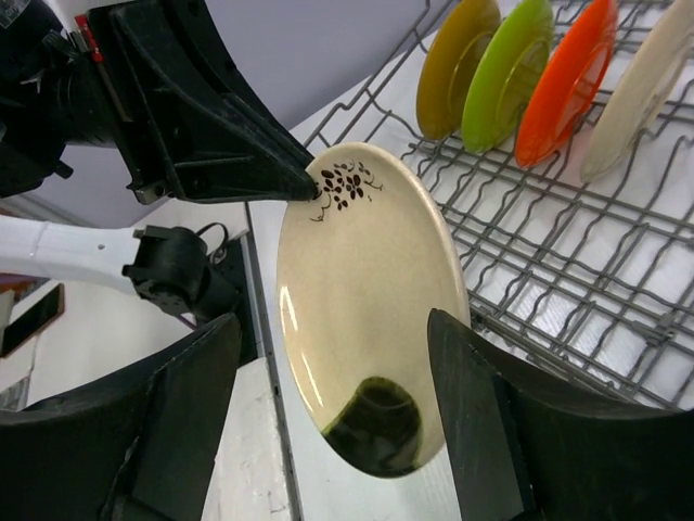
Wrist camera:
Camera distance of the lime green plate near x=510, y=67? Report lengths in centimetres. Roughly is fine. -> 37
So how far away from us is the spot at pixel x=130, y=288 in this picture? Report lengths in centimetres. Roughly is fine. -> 47
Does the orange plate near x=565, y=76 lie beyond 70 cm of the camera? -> No
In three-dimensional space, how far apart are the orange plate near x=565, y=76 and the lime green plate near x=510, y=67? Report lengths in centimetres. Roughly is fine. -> 6
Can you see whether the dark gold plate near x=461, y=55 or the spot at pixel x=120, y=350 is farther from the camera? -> spot at pixel x=120, y=350
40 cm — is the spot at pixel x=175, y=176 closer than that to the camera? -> Yes
